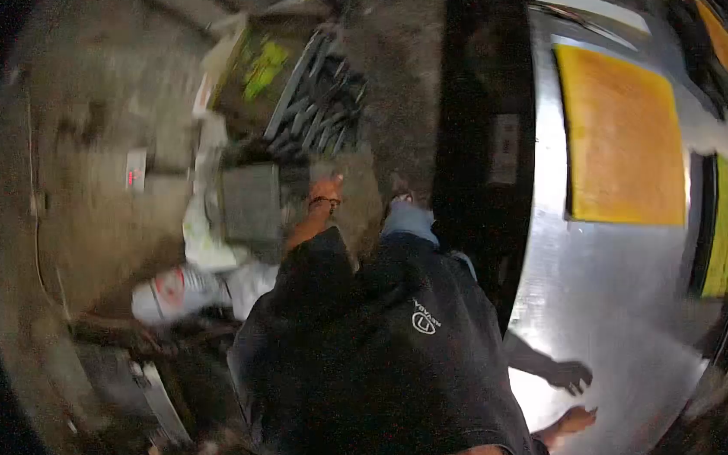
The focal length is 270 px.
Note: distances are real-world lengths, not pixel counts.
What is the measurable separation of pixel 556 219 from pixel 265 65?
1118 millimetres

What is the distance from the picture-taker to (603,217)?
0.401 m

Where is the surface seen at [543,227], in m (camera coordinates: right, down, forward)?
(0.384, 0.004, 0.476)

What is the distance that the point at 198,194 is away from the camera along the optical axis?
5.191 ft

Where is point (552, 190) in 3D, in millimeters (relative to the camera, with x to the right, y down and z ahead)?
(403, -76, 465)

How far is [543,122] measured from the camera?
457 millimetres

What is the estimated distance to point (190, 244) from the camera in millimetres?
1538

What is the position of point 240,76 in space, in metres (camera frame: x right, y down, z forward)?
(-0.533, -0.624, 0.897)

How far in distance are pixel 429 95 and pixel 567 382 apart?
1.285 m

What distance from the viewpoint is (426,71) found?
1.116 m

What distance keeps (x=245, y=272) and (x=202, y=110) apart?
1.172 m

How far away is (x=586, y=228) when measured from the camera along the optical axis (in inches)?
17.08

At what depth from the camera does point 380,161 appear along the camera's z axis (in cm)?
133.9

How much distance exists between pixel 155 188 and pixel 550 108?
2201 mm

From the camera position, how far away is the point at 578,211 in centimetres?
42.3

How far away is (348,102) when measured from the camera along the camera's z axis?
120.0 cm

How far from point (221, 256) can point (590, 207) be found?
188.2cm
